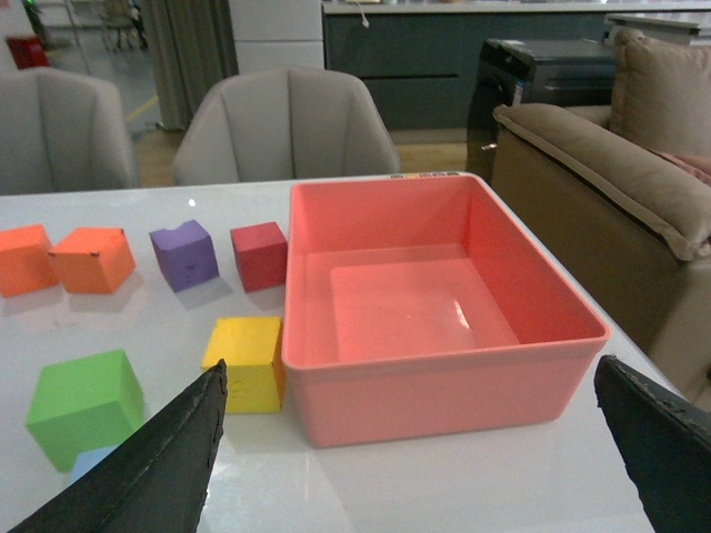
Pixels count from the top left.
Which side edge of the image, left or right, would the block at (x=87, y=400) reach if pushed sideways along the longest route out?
right
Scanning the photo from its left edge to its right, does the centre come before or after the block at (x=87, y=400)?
after
